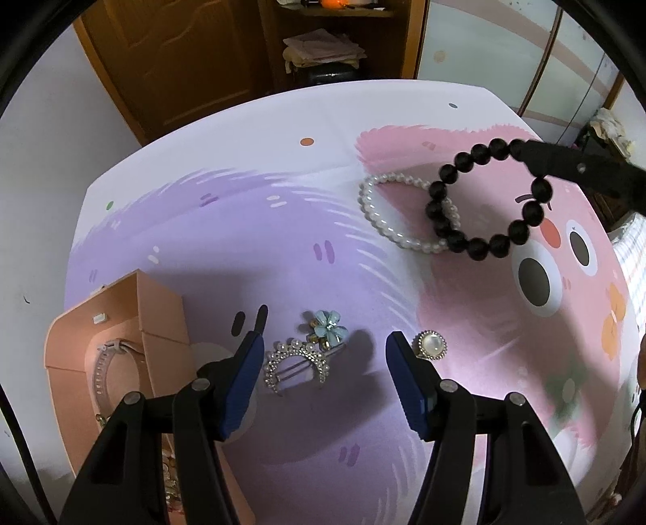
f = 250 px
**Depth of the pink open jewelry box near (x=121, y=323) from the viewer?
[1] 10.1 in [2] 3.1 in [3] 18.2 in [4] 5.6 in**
4

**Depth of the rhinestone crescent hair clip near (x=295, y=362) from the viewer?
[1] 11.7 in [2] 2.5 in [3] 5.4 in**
3

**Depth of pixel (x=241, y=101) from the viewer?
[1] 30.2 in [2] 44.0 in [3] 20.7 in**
2

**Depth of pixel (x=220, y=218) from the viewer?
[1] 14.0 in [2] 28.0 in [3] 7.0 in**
3

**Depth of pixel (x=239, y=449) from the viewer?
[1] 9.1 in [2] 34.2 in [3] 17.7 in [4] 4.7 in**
4

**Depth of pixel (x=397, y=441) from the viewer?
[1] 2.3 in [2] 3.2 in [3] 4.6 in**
3

